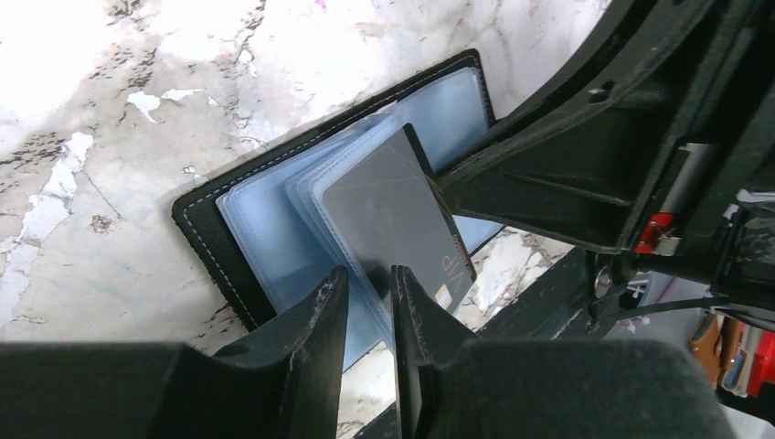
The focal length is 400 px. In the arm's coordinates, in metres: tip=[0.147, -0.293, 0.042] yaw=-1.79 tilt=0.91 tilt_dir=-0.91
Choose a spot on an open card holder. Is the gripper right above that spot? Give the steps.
Open card holder: pixel (198, 224)
Spot straight below the gripper: (361, 270)
Gap right in the image ≈ -0.053 m
Gap up in the image ≈ 0.023 m
Image right, in the arm's axes = (cos(yaw), sin(yaw)) = (cos(-1.79), sin(-1.79)) = (-0.217, -0.976)
Image up, in the arm's axes = (-sin(yaw), cos(yaw)) = (0.976, -0.217)
Move = gap right × image right + gap up × image up = -0.053 × (-0.217, -0.976) + 0.023 × (0.976, -0.217) = (0.034, 0.047) m
Goal = tip + move = (0.147, -0.293) + (0.034, 0.047) = (0.181, -0.246) m
Length of the move = √(0.034² + 0.047²) = 0.058 m
Lined up (within 0.02 m)? 0.058 ≥ 0.02, so no
